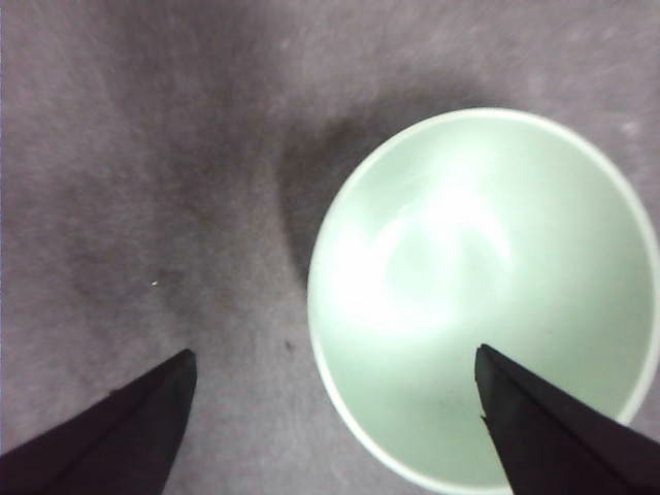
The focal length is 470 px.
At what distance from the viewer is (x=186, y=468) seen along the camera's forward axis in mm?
204

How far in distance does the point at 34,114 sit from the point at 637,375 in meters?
0.26

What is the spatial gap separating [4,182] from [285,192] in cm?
11.6

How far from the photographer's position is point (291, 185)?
215mm

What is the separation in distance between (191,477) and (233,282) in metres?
0.09

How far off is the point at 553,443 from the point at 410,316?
13.3cm

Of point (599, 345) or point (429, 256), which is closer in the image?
point (599, 345)

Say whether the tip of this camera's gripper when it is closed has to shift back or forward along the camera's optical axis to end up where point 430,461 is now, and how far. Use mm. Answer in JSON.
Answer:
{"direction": "forward", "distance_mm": 46}

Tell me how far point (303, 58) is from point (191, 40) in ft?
0.17

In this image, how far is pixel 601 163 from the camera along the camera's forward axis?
181 millimetres

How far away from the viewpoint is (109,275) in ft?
0.66

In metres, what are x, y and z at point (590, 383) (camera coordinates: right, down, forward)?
(0.100, 0.054, 0.187)

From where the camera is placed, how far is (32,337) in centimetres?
19.5

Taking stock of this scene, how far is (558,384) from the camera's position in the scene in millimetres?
195

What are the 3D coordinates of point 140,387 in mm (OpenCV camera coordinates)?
(-42, 29, 100)

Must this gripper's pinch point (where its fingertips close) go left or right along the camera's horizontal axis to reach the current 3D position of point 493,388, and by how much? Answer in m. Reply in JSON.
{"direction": "right", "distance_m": 0.035}

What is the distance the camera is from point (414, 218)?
21.7 centimetres

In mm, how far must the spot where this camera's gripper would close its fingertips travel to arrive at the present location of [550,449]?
53

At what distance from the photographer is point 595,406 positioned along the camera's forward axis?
0.18 meters

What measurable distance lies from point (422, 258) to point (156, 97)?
0.14m

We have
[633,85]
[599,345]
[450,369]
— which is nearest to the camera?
[599,345]

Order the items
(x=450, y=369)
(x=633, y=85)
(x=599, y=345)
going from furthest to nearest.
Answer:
(x=633, y=85) → (x=450, y=369) → (x=599, y=345)

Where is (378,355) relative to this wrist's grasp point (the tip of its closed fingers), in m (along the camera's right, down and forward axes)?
(0.017, 0.018, 0.083)

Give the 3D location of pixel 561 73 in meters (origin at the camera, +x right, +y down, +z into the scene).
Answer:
(0.113, -0.088, 0.239)

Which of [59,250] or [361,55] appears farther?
[361,55]

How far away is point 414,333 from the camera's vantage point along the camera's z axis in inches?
8.55

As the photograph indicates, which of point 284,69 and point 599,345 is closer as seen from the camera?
point 599,345
